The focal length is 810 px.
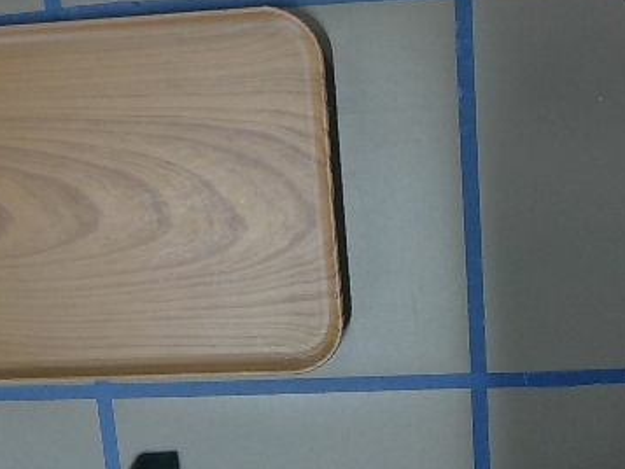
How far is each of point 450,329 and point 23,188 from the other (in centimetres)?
28.0

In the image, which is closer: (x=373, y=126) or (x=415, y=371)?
(x=373, y=126)

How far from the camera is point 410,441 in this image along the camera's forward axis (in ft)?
1.722

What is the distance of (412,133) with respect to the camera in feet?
1.556

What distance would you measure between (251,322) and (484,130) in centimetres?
18.8

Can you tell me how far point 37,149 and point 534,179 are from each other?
304 mm

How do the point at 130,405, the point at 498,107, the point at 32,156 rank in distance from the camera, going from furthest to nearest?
the point at 130,405
the point at 32,156
the point at 498,107

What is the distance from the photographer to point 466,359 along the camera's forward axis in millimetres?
505

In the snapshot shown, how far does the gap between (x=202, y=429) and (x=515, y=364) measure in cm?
20.6

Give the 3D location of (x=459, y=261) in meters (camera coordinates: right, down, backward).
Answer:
(0.089, 0.017, -0.490)

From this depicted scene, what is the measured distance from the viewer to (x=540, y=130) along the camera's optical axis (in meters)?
0.463

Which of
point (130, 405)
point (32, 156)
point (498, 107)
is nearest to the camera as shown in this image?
point (498, 107)

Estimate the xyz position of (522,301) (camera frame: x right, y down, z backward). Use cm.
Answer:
(12.8, 4.1, -49.1)

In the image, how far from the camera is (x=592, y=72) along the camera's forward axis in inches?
17.73

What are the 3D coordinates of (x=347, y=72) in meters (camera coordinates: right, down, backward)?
(0.021, -0.095, -0.470)

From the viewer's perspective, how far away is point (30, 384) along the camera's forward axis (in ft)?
1.811

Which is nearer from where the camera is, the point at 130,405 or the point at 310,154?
the point at 310,154

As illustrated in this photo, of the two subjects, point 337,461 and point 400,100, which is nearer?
point 400,100

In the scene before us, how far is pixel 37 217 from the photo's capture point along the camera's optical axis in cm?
52.0

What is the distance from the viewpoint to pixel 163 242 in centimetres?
51.2

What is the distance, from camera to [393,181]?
19.02 inches

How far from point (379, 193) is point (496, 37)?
11.5 cm

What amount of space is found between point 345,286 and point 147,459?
1.176ft
